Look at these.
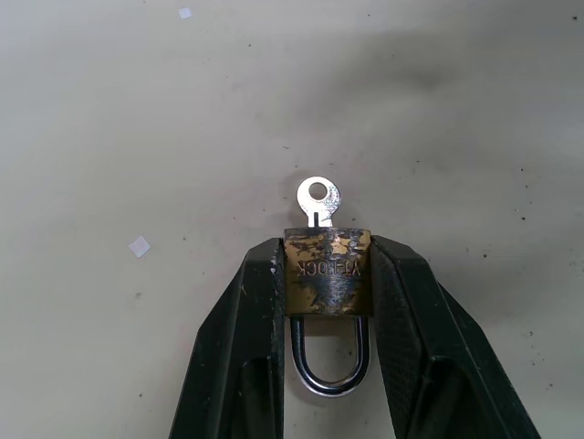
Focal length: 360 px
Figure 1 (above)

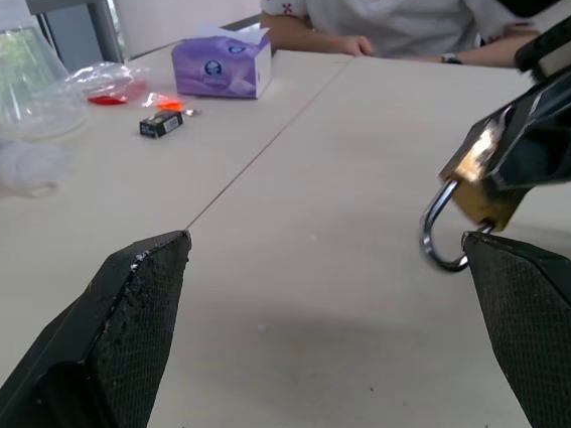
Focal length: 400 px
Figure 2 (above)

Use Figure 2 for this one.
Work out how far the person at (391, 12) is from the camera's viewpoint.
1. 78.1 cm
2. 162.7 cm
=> 1.
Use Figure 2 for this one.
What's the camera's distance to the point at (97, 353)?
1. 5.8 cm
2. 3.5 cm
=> 1.
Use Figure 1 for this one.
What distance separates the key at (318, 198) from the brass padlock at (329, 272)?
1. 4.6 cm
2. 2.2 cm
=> 2.
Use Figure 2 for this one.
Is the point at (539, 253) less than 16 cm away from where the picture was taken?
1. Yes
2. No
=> 1.
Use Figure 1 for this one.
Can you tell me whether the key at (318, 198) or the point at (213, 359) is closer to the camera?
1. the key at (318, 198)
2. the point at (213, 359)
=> 2.
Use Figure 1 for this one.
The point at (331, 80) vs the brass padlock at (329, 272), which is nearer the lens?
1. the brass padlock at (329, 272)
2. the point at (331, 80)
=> 1.
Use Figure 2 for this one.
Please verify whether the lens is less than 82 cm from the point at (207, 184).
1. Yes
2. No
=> 1.
